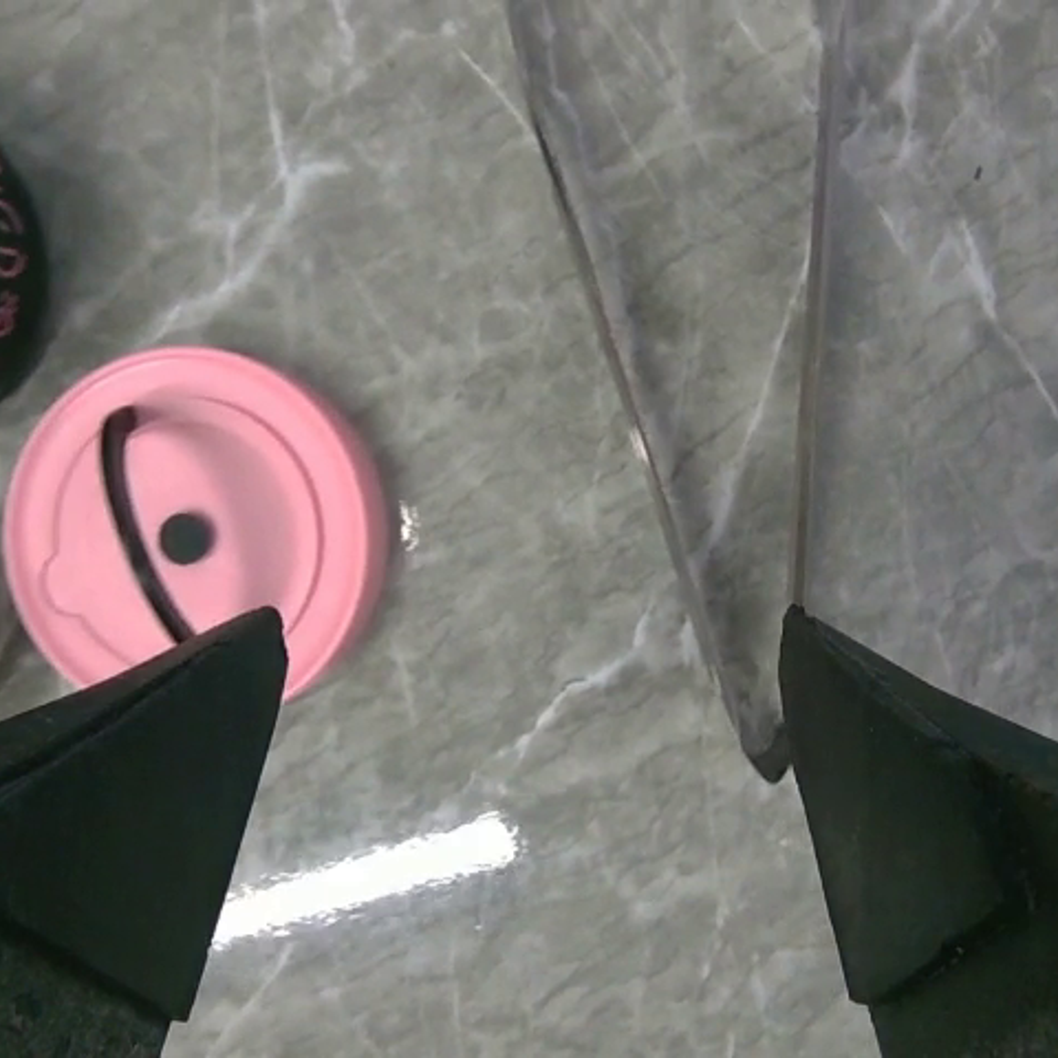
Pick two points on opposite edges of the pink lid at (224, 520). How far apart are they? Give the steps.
Real size ≈ 12.4 cm
Edges: (8, 509), (387, 529)
Size in pixels = √((387 − 8)² + (529 − 509)²) = 380 px
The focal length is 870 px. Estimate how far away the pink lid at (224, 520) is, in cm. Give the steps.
Depth = focal length × real size / size in pixels = 870 × 12.4 / 380 = 28.4 cm
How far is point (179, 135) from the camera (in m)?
0.29
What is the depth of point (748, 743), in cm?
28.0
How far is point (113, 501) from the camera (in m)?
0.25
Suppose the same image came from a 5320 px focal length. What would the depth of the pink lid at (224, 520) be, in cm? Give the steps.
Depth = focal length × real size / size in pixels = 5320 × 12.4 / 380 = 173.6 cm
